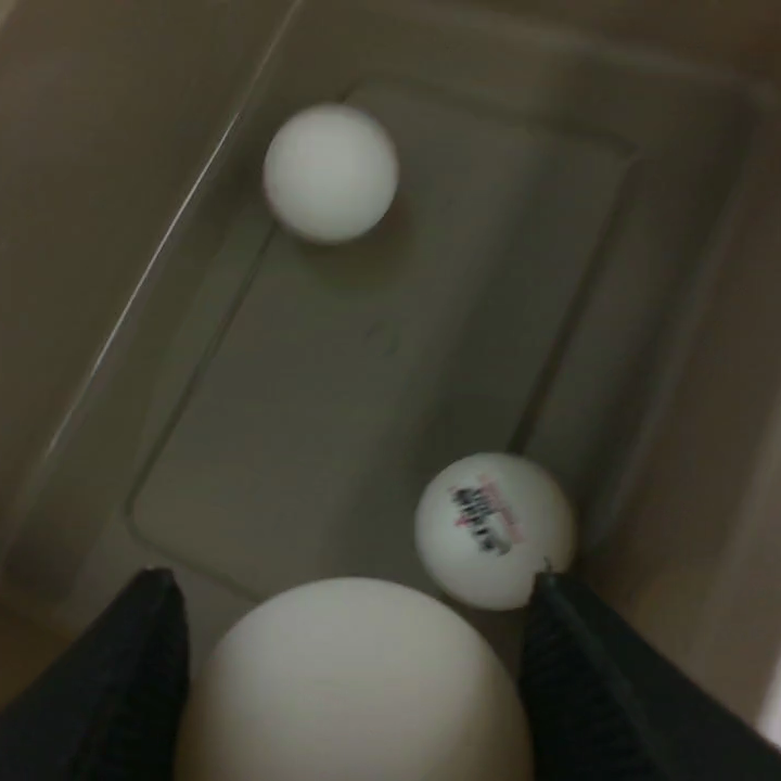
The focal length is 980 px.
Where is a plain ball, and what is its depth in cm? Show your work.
Pixel: (330, 171)
Edge pixels: (299, 236), (362, 111)
Span in pixels = sqrt((362 - 299)**2 + (236 - 111)**2) = 140 px
Real span ~ 4.3 cm
Depth = focal length * real span / span in pixels = 980 * 4.3 / 140 = 30.1 cm
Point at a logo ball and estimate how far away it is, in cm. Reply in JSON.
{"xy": [494, 529], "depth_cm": 26.0}
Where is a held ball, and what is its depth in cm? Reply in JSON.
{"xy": [355, 683], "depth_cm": 11.0}
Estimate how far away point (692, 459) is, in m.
0.251
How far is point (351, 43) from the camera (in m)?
0.373
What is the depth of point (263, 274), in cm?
35.1
